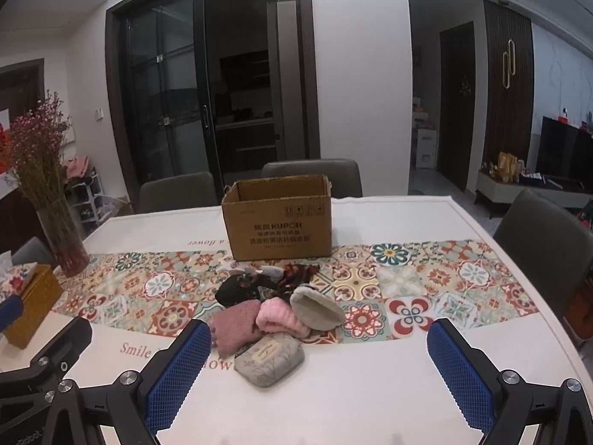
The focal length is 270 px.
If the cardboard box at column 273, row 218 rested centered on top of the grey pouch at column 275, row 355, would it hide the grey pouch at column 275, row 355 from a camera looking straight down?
yes
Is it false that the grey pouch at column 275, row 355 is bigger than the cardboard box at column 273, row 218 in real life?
yes
